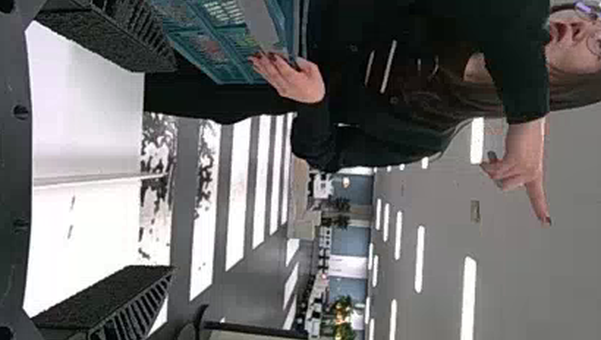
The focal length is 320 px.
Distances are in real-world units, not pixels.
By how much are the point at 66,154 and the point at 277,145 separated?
4.809m

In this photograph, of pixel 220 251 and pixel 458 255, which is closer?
pixel 220 251

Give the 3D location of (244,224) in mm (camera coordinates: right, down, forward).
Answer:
(-636, 621, 3588)

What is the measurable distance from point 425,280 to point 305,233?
239.6cm

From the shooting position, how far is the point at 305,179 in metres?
7.094

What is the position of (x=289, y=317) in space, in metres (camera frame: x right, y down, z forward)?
(-0.249, 3.368, 7.243)

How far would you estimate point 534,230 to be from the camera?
8.695ft

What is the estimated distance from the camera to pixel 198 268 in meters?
2.492

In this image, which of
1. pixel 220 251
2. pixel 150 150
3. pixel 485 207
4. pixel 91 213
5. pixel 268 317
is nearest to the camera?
pixel 91 213

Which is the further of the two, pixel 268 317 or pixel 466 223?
pixel 268 317

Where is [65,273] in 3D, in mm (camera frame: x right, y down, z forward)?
(-302, 133, 402)

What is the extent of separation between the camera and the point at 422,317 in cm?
569.8

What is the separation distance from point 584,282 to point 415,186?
4904mm

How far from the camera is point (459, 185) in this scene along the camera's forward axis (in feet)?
14.380

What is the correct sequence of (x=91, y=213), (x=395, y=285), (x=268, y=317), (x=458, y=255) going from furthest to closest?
(x=395, y=285)
(x=268, y=317)
(x=458, y=255)
(x=91, y=213)

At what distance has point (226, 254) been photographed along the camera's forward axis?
311.1 centimetres

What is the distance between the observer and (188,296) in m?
2.358

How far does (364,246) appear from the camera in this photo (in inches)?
557.41

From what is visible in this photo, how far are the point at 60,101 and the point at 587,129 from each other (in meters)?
2.844

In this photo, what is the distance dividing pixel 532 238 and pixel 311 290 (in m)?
8.369

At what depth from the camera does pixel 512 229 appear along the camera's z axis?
298.5 cm

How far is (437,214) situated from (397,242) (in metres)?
3.256

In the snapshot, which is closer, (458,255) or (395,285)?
(458,255)
